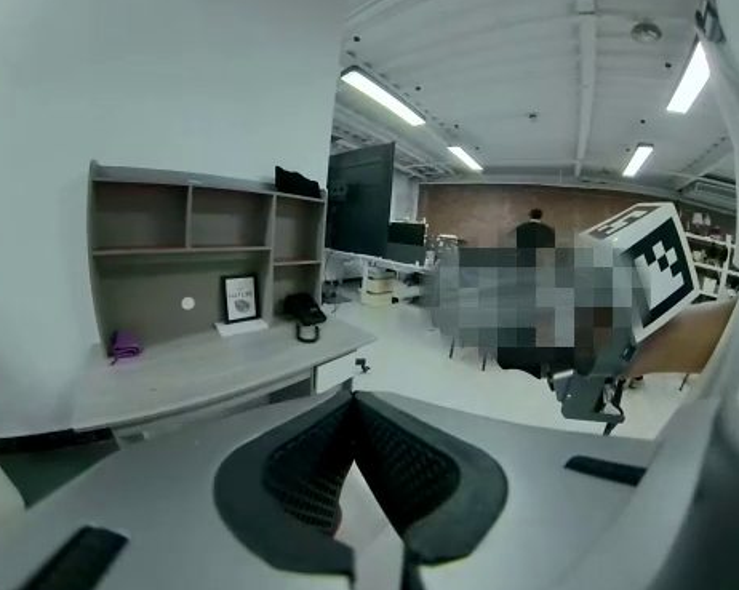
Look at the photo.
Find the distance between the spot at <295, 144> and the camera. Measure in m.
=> I'd say 0.946m.
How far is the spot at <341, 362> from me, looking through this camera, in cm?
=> Maybe 91.0cm.
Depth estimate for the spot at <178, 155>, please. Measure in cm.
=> Maybe 61.9cm.
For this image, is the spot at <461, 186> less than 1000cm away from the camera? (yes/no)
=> Yes.
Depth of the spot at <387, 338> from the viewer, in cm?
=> Roughly 272.3cm from the viewpoint.
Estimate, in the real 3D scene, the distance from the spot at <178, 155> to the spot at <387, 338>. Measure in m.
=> I get 2.477m.
